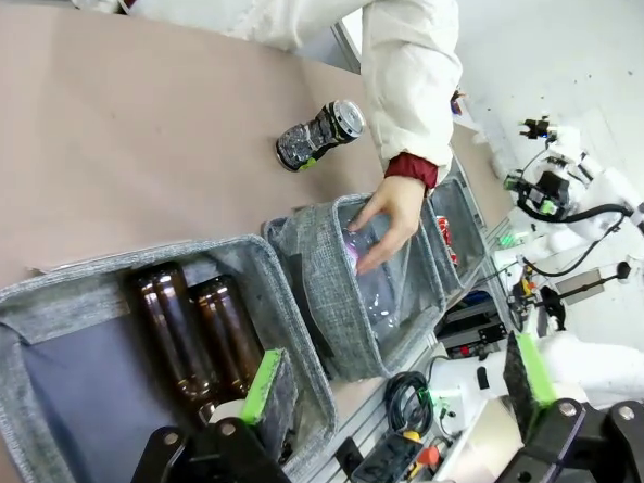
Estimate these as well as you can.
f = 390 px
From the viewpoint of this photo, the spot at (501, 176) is 248.8 centimeters away.
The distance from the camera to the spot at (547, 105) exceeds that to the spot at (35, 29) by 235.8 centimeters.
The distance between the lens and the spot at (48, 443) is 21.4 centimeters.
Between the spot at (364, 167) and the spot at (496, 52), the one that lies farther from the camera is the spot at (496, 52).
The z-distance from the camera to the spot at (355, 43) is 100.4 centimeters.
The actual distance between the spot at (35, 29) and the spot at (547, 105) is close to 328.4 centimeters.
